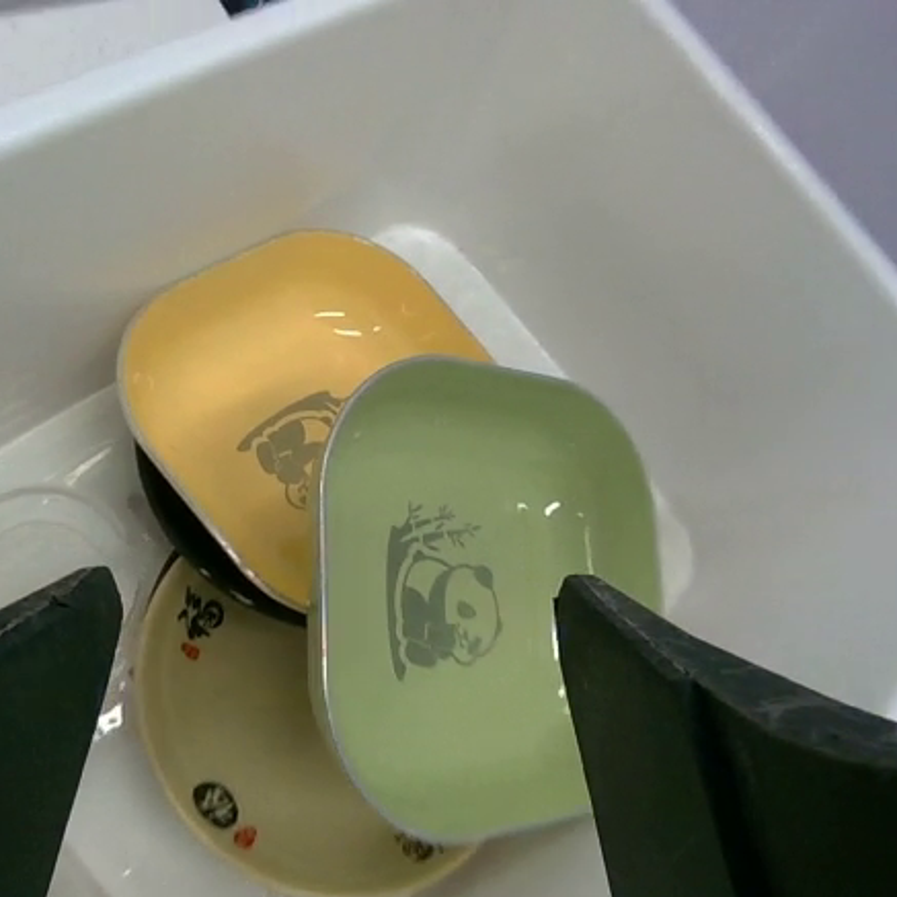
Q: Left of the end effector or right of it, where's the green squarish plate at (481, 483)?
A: Right.
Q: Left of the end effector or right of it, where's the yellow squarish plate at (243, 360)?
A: Left.
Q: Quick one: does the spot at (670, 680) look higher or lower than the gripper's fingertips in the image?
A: Lower.
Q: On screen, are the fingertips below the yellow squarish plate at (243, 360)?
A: Yes.
